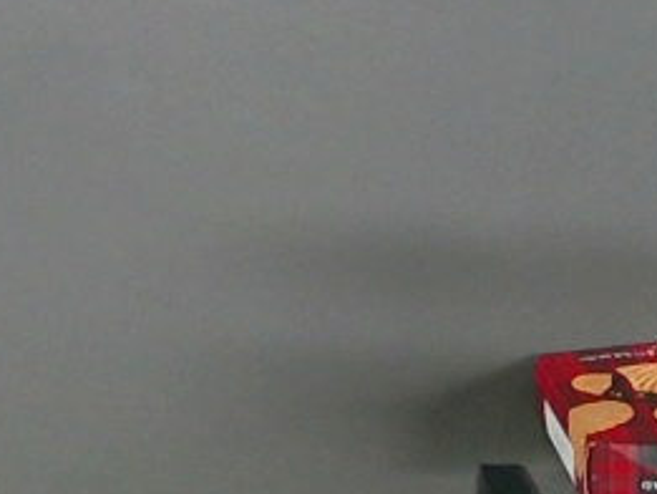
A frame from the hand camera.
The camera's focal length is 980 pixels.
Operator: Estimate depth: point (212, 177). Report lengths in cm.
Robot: Close to 53.0 centimeters.
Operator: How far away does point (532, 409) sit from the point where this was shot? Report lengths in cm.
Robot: 56.8 centimeters.
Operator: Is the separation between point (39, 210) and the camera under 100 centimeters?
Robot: yes
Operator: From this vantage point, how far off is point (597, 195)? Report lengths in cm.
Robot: Its depth is about 53.6 centimeters.
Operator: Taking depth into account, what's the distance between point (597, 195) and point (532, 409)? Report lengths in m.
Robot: Straight line: 0.127 meters.
